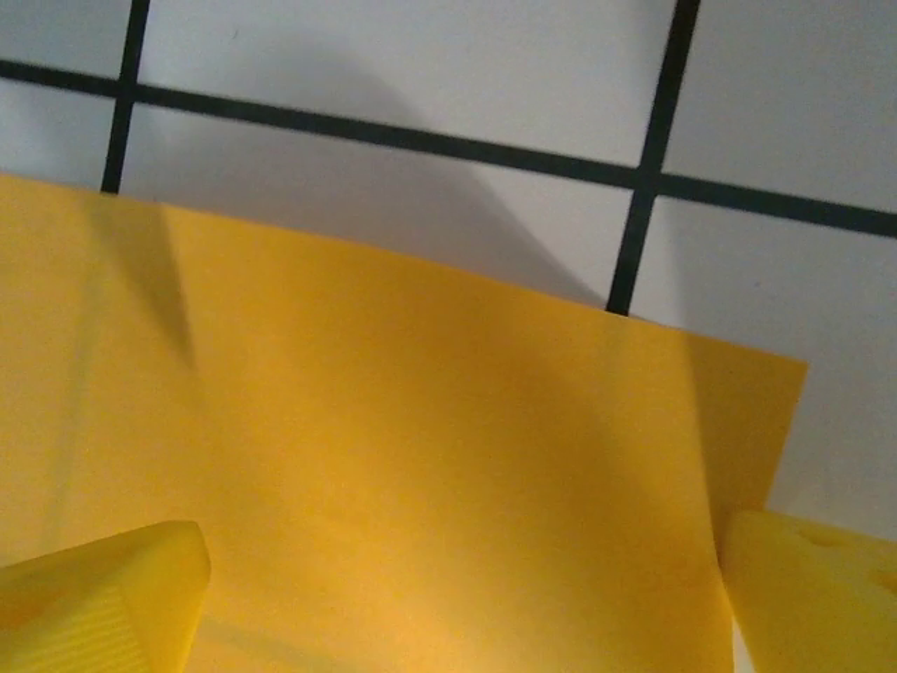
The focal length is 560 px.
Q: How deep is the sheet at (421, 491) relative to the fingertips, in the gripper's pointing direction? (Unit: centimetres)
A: 1.0 centimetres
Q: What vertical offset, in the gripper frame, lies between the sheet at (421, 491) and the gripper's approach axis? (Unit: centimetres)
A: 0.3 centimetres up
